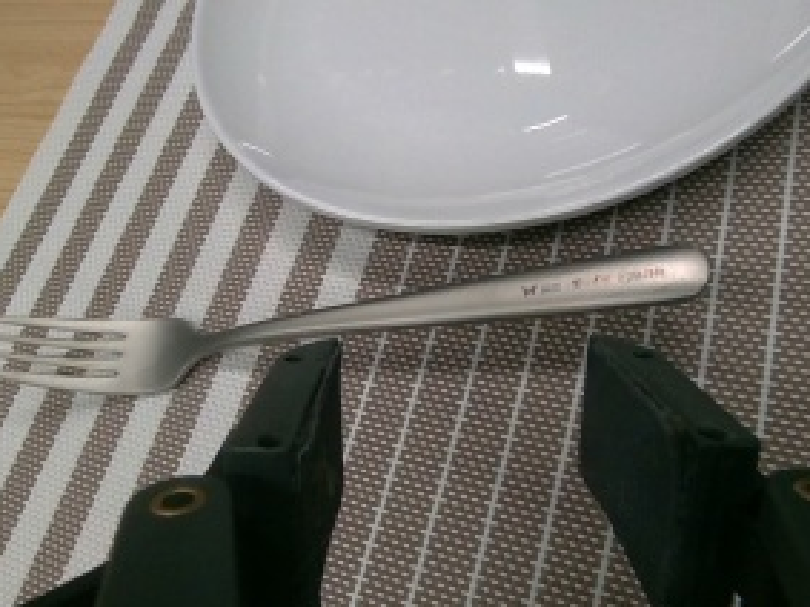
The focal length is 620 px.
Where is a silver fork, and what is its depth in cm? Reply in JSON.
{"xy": [113, 356], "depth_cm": 18.0}
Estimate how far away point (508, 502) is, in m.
0.138
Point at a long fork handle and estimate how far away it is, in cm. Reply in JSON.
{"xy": [662, 276], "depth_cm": 12.7}
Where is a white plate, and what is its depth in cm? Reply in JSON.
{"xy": [433, 115], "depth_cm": 18.2}
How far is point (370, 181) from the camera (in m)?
0.172
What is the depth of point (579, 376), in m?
0.145
